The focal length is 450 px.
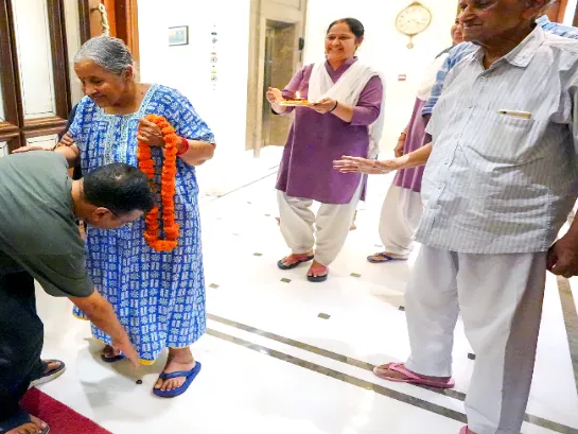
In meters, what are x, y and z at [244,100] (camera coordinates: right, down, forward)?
(-0.43, -1.12, 4.23)

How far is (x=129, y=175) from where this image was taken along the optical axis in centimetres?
113

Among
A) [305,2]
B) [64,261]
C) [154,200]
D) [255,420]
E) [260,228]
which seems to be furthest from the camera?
[305,2]

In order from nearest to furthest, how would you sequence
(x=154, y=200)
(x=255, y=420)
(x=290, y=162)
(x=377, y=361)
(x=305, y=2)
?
(x=154, y=200) → (x=255, y=420) → (x=377, y=361) → (x=290, y=162) → (x=305, y=2)

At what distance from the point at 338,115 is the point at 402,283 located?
3.52 ft

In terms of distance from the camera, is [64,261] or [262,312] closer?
[64,261]

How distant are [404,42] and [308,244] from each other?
417 cm

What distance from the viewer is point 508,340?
1.30 metres

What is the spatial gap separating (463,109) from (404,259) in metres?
1.81

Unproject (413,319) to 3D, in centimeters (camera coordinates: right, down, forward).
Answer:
(43, 36, 162)

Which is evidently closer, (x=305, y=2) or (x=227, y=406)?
(x=227, y=406)

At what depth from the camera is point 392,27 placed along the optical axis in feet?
19.3

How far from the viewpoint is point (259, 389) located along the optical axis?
65.6 inches

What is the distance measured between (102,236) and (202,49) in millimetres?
2457

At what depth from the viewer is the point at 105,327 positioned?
1.22 meters

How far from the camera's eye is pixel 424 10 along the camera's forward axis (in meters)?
5.64

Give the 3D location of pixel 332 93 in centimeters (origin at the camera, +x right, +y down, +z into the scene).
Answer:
(22, -62, 226)

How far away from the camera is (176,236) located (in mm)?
1443

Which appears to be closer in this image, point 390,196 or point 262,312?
point 262,312

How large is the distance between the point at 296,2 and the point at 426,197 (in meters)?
5.28

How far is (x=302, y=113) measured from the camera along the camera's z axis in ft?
7.67

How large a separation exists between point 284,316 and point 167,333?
0.72 metres

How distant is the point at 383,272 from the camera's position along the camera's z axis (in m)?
2.77
